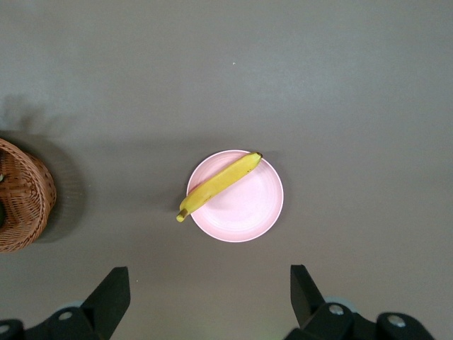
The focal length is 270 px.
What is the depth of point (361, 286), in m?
0.612
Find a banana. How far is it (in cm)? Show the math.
Pixel: (238, 169)
Opposite edges: (179, 211), (260, 153)
Span in the image = sqrt((260 - 179)^2 + (211 - 153)^2) = 100 px
Actual span: about 18.5 cm
Depth = focal length * actual span / span in the image = 270 * 18.5 / 100 = 50.0 cm
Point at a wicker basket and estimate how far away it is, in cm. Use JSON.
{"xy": [27, 187], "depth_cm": 57.5}
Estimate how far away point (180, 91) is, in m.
0.533
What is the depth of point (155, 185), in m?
0.579
